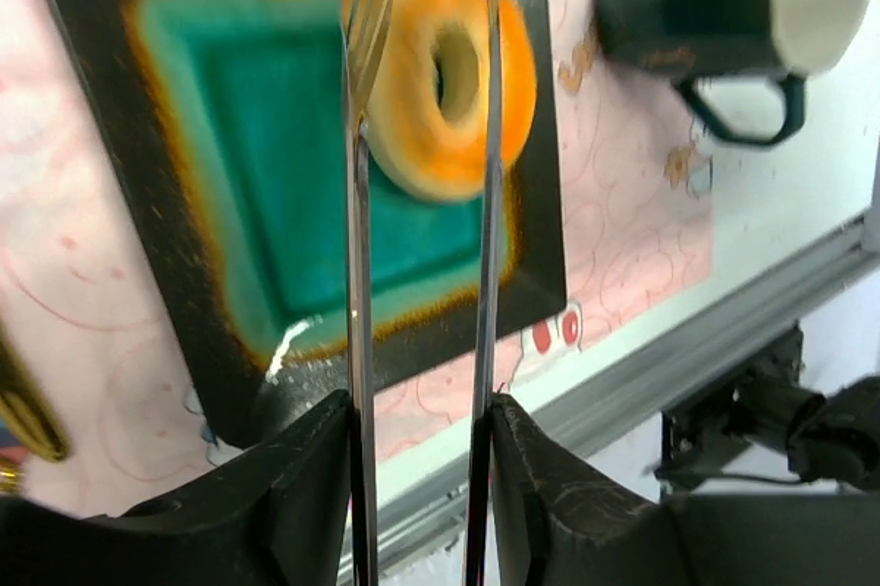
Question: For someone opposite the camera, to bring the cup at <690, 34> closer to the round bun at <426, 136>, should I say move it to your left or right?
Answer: right

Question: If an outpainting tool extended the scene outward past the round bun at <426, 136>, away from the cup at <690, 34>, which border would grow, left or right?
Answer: left

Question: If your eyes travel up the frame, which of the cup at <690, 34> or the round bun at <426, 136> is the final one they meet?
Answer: the cup

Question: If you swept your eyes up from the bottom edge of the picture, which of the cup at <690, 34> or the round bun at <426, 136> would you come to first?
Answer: the round bun

